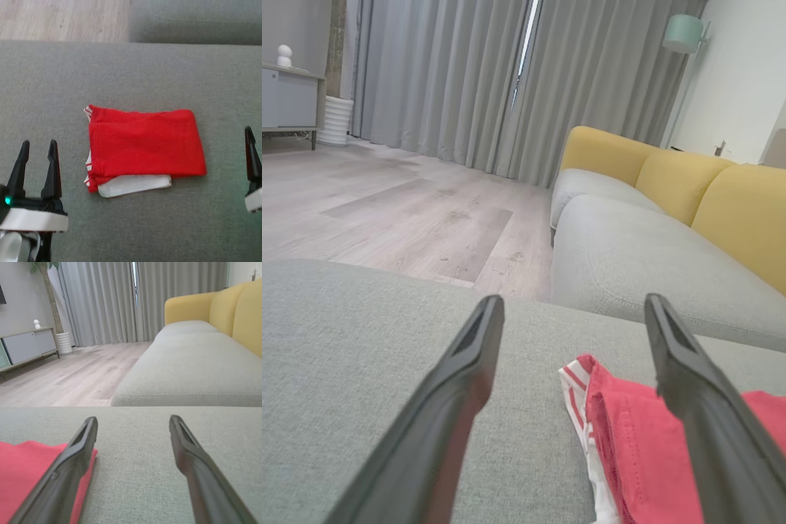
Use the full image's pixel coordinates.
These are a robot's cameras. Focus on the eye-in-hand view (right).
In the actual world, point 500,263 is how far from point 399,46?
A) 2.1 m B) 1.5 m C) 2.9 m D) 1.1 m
C) 2.9 m
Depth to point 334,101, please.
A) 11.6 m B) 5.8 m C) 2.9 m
C) 2.9 m
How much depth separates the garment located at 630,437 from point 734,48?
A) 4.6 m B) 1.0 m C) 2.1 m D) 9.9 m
C) 2.1 m
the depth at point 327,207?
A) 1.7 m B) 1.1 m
A) 1.7 m
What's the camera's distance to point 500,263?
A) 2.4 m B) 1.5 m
B) 1.5 m
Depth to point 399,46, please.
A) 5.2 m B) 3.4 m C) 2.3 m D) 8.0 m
B) 3.4 m
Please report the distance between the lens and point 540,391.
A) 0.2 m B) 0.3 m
B) 0.3 m
